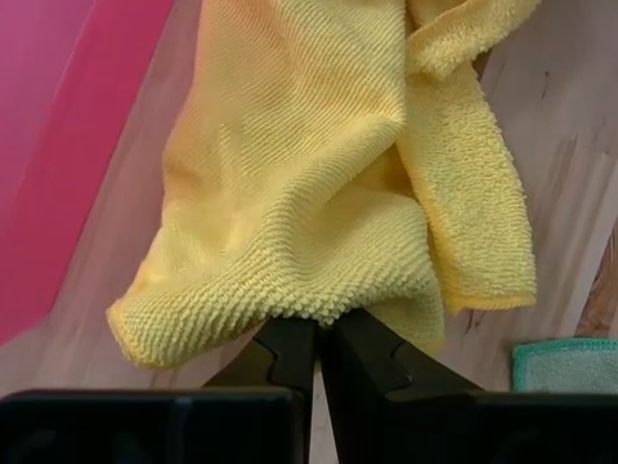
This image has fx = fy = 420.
Measured from the camera, the point at <591, 239> is 22.4 cm away.
The point at <198, 366> has a depth from the camera of 20.9 cm.
In this image, the depth of the point at <572, 175> is roughly 22.5 cm.
The real-world distance between the point at <529, 367> and the point at <372, 96> is approximately 17.0 cm.
Measured from the camera, the farther of the point at <372, 96> and the point at <238, 308> is the point at <372, 96>.
From the lens, the point at <102, 157> is about 20.4 cm away.
The depth at the point at <529, 367> is 22.0 cm.
